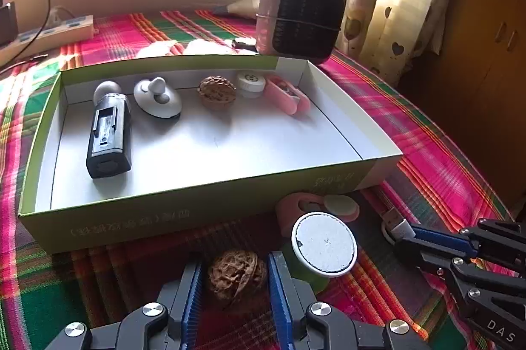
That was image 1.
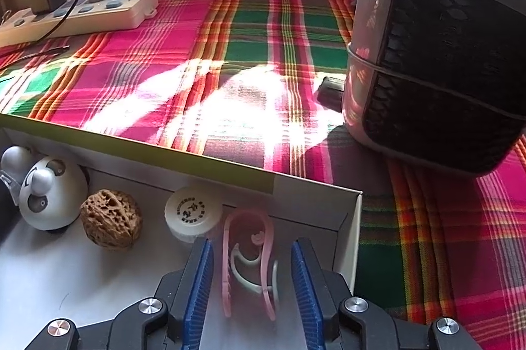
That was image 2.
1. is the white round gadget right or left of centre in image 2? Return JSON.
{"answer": "left"}
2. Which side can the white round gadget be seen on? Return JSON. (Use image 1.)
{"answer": "left"}
